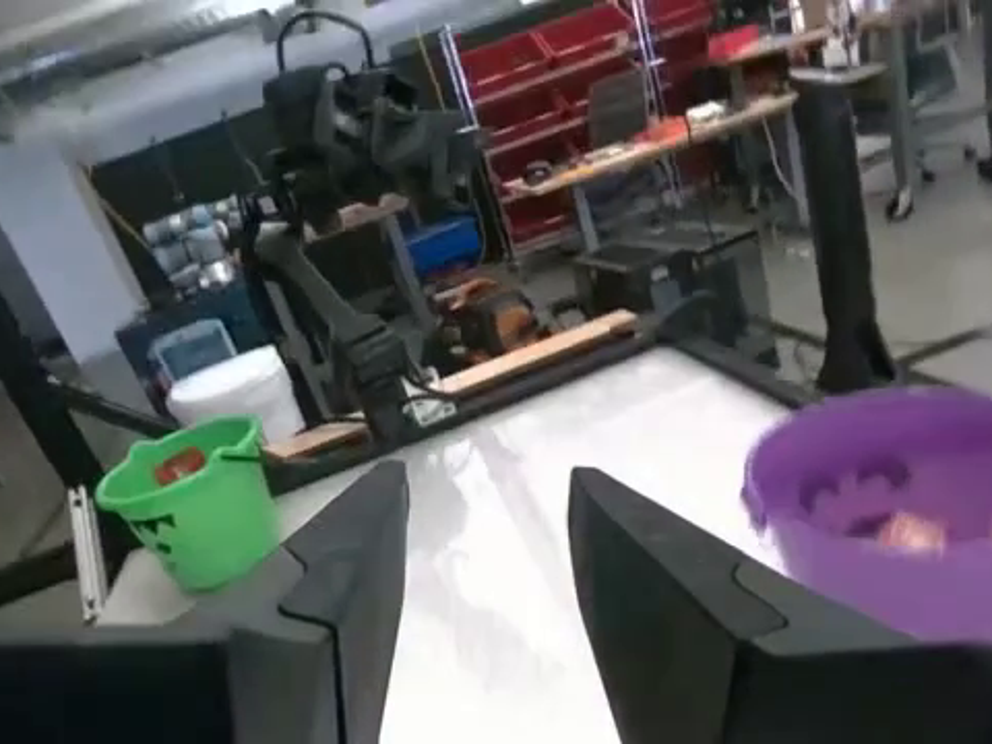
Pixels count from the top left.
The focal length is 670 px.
how far do I still have to push forward to be even with the purple bucket seen at (935, 453)

0.253 m

How far is the purple bucket seen at (935, 453) displaced sideways from the gripper fingers?

Right: 0.282 m

